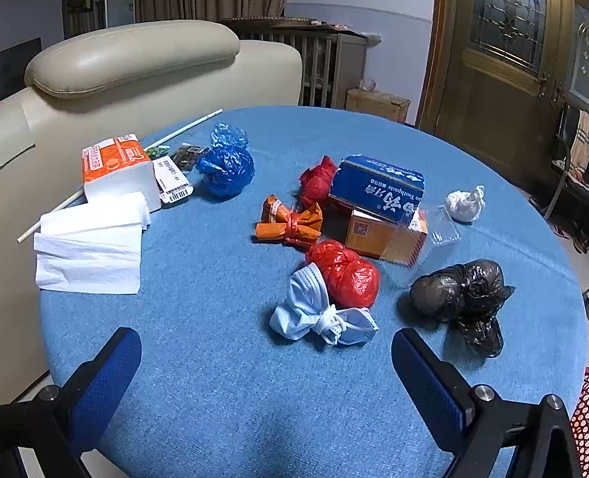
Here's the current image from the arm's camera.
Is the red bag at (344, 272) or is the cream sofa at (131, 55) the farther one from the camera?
cream sofa
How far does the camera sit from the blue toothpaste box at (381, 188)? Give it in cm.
27.8
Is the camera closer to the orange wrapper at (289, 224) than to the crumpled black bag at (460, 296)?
Nope
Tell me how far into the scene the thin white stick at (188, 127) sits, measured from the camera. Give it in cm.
57.8
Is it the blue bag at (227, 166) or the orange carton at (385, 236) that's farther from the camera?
blue bag
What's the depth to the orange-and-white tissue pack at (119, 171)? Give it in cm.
28.2
